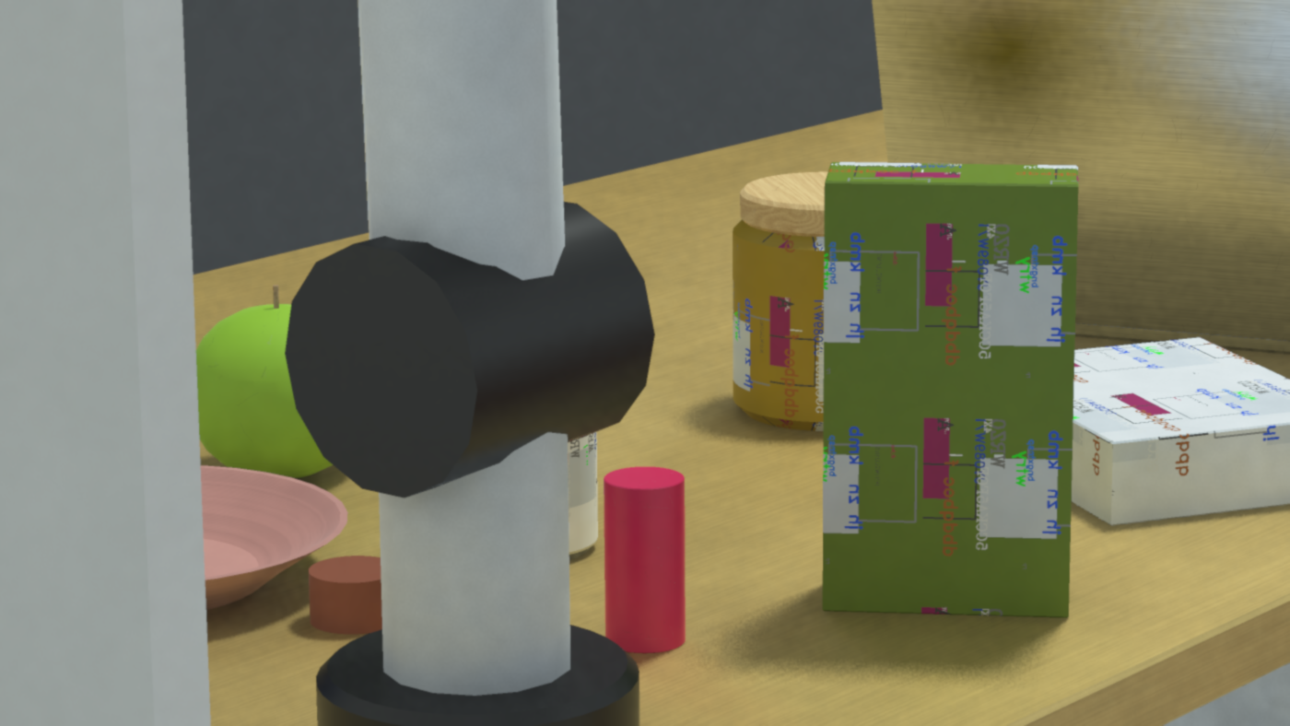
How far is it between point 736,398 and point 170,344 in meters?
0.79

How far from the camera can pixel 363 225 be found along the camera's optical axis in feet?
13.17

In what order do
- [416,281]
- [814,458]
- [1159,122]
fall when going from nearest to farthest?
[416,281] → [814,458] → [1159,122]

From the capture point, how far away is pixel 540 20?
1.20 m

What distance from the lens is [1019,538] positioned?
4.659ft

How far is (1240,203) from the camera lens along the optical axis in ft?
5.87

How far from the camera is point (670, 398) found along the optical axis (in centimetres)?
175.3

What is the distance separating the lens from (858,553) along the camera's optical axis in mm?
1429

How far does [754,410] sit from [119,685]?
0.76 meters

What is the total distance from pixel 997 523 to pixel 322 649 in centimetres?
26.6

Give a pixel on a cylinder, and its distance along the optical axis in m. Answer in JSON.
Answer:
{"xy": [645, 558], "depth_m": 1.380}

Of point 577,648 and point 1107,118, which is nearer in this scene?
point 577,648

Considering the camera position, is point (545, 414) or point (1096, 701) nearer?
point (545, 414)

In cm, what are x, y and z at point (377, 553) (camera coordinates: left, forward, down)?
(11.1, 151.6, 7.9)

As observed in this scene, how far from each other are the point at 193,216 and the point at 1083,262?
223.4cm

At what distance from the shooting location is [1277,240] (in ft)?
5.88

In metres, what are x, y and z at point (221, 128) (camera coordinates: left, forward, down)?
(0.458, 3.941, -0.253)

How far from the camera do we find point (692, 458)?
5.417 feet
